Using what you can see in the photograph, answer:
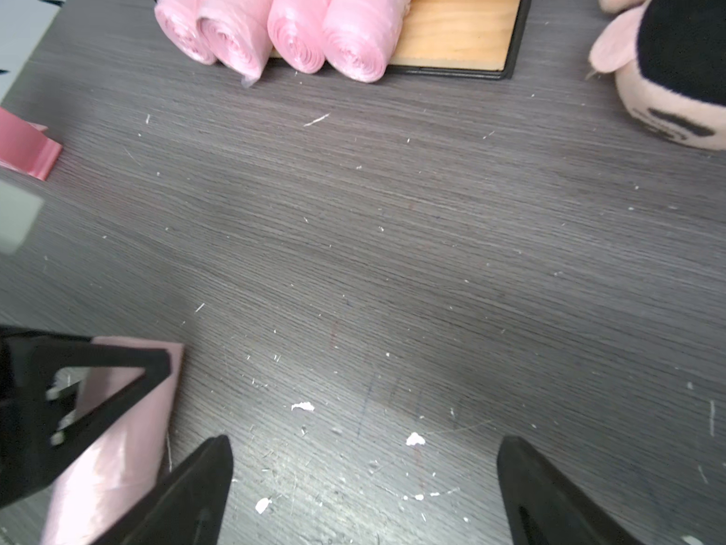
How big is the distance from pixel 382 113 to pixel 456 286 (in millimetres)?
145

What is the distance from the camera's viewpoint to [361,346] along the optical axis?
0.208 m

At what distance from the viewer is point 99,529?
189 mm

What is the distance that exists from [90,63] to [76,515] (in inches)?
17.40

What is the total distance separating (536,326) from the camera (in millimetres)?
184

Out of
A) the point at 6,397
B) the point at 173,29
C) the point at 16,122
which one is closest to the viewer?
the point at 6,397

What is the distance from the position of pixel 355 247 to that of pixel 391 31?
0.143 meters

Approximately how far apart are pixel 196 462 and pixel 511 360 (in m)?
0.166

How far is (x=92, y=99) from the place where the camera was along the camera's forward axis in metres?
0.360

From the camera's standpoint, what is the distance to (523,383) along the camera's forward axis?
6.99 inches

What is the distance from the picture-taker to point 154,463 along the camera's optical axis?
21.2 cm

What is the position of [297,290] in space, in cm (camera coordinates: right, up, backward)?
(-4.8, -1.3, -23.1)

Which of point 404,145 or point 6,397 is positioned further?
point 404,145

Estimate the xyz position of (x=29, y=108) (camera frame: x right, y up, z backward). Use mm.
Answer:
(-404, 186, -389)

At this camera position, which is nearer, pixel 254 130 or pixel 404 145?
pixel 404 145

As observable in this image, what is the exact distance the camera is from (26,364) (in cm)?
14.3

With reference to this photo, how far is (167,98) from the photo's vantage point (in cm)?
32.6

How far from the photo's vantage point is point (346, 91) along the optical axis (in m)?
0.267

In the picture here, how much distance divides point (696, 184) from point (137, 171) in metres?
0.439

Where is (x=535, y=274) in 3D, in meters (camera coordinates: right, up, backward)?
(0.108, -0.001, -0.191)

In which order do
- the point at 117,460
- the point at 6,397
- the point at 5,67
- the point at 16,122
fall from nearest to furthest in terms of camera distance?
the point at 6,397
the point at 117,460
the point at 16,122
the point at 5,67

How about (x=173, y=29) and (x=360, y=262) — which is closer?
(x=360, y=262)

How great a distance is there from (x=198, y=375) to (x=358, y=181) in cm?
18.2
